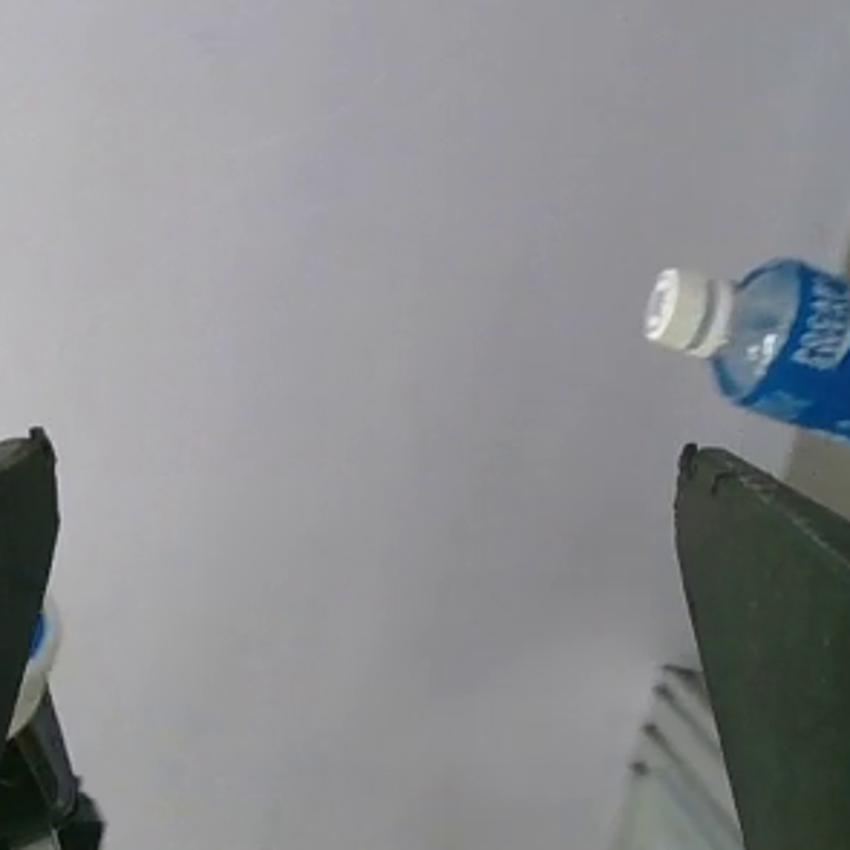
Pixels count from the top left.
**Is the white bottle cap at pixel <692, 306> more or less of a hazard to an arm working on the left side of the view than to one on the right?**
less

**If the arm reached for the image centre instead of the white bottle cap at pixel <692, 306>, which way would it need to shift to reach the white bottle cap at pixel <692, 306>, left or right?**
right

